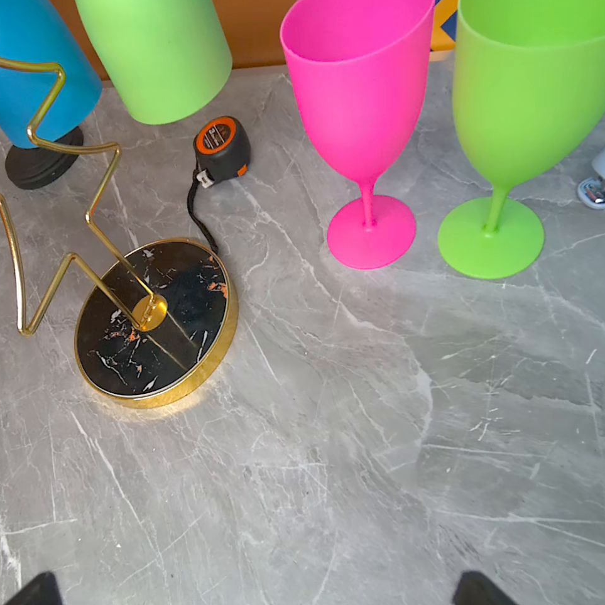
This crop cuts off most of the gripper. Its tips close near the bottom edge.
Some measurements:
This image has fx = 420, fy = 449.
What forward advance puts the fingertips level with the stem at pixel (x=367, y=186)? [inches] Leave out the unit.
10.6
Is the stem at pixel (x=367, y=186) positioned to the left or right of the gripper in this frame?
right
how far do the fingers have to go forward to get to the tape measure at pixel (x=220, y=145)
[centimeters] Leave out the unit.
40.1
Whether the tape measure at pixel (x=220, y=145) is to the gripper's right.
No
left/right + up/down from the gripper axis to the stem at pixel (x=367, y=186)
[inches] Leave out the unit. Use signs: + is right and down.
(3.0, -2.0)
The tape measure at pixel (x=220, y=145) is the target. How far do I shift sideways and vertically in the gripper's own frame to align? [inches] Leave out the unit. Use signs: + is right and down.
(-1.7, -2.9)
